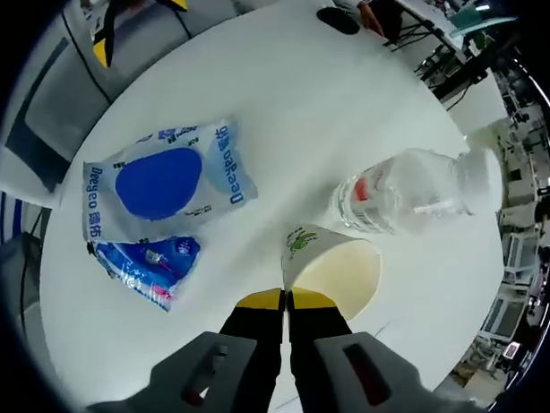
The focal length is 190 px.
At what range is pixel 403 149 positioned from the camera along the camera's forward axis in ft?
0.764

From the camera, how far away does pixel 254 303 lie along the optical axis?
8.9 cm

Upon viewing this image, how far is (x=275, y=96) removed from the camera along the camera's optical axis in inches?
8.66

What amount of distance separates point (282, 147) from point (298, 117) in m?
0.048

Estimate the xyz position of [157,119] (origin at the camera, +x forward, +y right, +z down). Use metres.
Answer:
(0.204, -0.164, -0.119)

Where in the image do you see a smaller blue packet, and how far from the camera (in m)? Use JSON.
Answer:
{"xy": [150, 262], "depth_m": 0.166}

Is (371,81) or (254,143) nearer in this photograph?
(254,143)

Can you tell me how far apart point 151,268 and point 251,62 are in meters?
0.303

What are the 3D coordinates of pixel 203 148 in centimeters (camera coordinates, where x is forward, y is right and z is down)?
(19.7, -8.1, -6.6)

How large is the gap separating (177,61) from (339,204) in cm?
33.1

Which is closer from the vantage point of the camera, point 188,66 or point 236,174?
point 236,174

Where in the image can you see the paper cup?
(330, 264)

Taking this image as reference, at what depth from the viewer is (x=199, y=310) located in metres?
0.192

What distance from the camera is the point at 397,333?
213mm

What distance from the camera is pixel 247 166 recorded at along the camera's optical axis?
0.210 m

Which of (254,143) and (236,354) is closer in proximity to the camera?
(236,354)

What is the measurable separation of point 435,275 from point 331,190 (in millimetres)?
259

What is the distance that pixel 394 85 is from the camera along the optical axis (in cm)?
24.5

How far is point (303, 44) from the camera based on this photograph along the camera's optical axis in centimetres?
23.4
